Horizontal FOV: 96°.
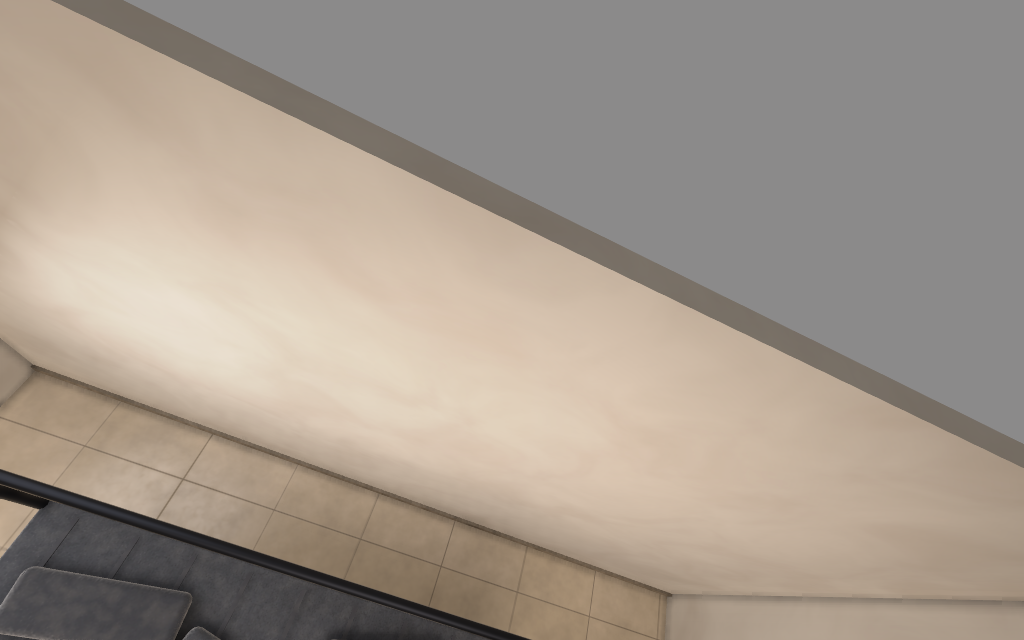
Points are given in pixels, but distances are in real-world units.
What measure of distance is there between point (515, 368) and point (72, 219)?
1.03 metres

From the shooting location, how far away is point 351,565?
7.644ft

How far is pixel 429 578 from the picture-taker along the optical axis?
7.955 feet

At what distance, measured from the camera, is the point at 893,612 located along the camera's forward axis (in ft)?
5.64

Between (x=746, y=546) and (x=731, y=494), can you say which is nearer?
(x=731, y=494)

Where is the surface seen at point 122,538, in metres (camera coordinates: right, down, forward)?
(-1.358, 0.762, 1.619)

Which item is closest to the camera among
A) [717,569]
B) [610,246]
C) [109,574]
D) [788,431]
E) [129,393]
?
[610,246]

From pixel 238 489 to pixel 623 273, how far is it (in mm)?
2386

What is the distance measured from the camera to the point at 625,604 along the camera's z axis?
2.72 m

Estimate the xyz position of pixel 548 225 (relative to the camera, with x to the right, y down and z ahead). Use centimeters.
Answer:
(5.7, -14.7, 72.3)

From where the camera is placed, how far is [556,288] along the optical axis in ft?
2.61

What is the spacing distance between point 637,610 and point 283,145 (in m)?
3.03

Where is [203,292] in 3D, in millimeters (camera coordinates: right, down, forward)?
(-761, -68, 1147)

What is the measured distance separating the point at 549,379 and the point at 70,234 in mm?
1161

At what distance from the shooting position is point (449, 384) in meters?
1.22

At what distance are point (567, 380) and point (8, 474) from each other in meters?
1.59

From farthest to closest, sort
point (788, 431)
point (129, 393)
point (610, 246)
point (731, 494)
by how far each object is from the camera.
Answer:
point (129, 393) → point (731, 494) → point (788, 431) → point (610, 246)

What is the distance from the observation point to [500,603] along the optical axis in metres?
2.49

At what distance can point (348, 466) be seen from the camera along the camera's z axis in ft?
7.41

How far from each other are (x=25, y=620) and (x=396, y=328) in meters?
1.55

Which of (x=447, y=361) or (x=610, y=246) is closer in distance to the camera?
(x=610, y=246)

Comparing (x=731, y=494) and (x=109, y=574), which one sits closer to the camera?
(x=731, y=494)

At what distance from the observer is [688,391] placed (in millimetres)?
951
